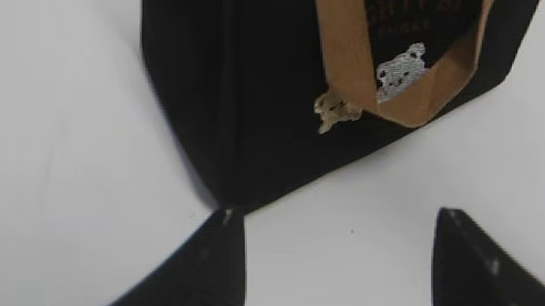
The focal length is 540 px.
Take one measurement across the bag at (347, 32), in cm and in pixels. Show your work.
Actual span ≈ 26.3 cm
Endpoints: (142, 32), (524, 32)
Apparent span = 524 - 142 = 382 px
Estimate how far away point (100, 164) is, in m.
0.36
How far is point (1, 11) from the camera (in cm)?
42.7
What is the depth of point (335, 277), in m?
0.33
